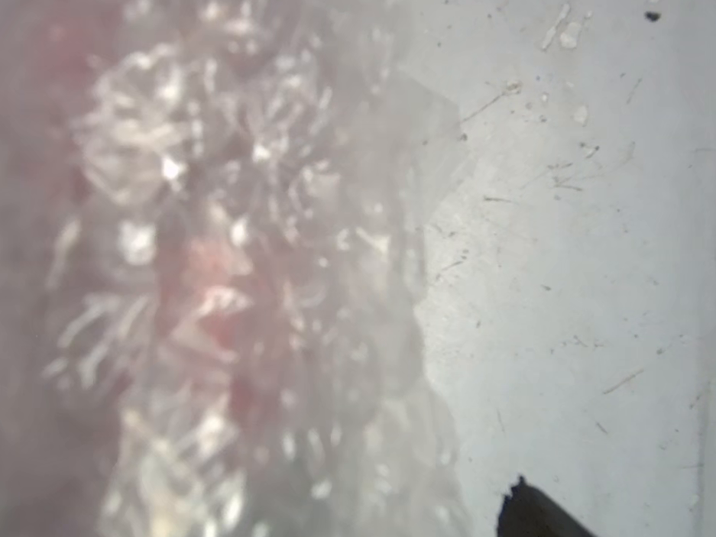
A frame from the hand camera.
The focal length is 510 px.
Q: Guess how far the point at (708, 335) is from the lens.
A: 6.3in.
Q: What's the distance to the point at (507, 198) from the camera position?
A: 5.4in.
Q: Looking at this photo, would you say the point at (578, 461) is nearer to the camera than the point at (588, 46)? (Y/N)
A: N.
